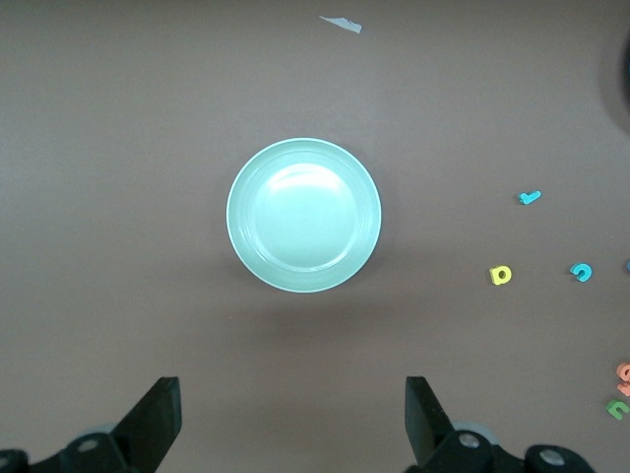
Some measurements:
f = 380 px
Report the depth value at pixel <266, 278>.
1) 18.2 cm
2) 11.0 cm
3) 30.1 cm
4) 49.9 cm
4) 49.9 cm
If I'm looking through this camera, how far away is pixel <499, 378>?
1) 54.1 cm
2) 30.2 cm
1) 54.1 cm
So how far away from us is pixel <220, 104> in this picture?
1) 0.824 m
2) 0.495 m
2) 0.495 m
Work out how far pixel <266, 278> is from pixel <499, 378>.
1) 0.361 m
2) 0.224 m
1) 0.361 m
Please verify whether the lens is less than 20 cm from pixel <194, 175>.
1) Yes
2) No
2) No
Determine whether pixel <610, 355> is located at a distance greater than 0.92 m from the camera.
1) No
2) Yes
1) No
